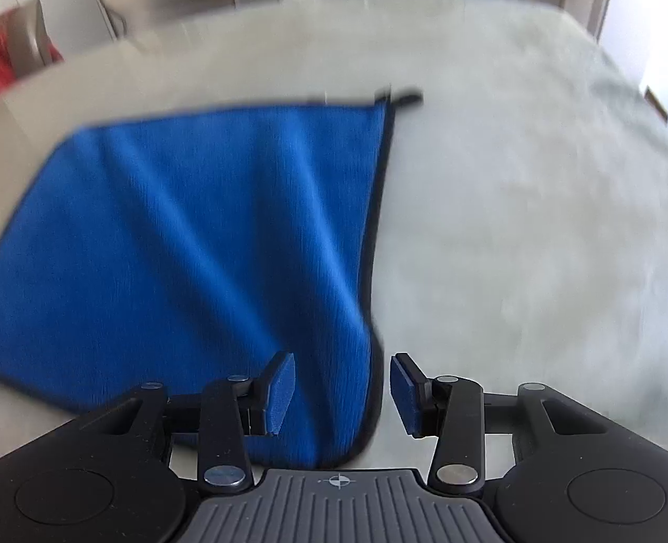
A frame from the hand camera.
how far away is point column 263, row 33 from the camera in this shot 45.8 cm.
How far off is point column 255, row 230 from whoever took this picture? 24.8 cm.
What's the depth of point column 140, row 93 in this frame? 41.3 cm.
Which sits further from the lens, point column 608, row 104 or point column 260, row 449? Point column 608, row 104.
